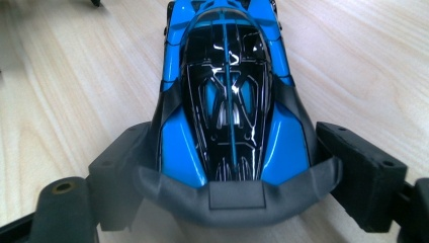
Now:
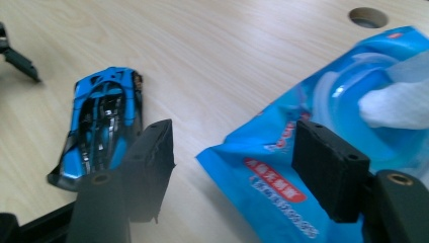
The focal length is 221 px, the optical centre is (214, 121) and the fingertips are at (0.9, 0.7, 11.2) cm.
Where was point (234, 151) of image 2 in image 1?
out of view
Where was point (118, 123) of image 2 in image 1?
[271, 77]
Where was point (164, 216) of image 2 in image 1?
out of view
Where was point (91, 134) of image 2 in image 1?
[219, 90]
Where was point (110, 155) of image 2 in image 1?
[262, 141]
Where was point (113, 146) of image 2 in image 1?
[266, 122]
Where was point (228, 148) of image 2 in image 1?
out of view
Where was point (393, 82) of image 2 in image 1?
out of view
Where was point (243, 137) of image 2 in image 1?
out of view
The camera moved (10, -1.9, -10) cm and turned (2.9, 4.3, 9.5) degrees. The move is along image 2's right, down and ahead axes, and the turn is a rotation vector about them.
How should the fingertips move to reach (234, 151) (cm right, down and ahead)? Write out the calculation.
Match in image 1: out of view, so can't triangulate
Depth by eye: about 15.8 cm
Right of the camera = (x - centre x) * depth / focal length = (234 - 214) * 15.8 / 221 = 1.4 cm
Down from the camera = (y - centre y) * depth / focal length = (151 - 121) * 15.8 / 221 = 2.1 cm
Offset = (right, down, depth) - fingertips = (1.4, 2.1, 15.8) - (0.9, 0.7, 11.2) = (0.5, 1.4, 4.6) cm
Between the fingers? no
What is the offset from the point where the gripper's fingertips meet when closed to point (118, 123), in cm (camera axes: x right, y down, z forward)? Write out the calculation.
Match in image 1: (271, 77)
Lens distortion: small
With the camera's turn undone = (271, 77) rotated by (-2.9, -4.3, -9.5) degrees = (246, 82)
Shift in x = 246 - 118 = 128 px
Pixels from centre = 246 - 214 = 32 px
Depth = (focal length * move right - pixels from centre * move ahead) / shift = (221 * 10 - 32 * (-10)) / 128 = (2210 - (-320)) / 128 = 2530 / 128 = 19.8 cm
Right of the camera = (x - centre x) * depth / focal length = (118 - 214) * 19.8 / 221 = -8.6 cm
Down from the camera = (y - centre y) * depth / focal length = (123 - 121) * 19.8 / 221 = 0.2 cm
Offset = (right, down, depth) - fingertips = (-8.6, 0.2, 19.8) - (0.9, 0.7, 11.2) = (-9.5, -0.5, 8.6) cm
Between the fingers? no
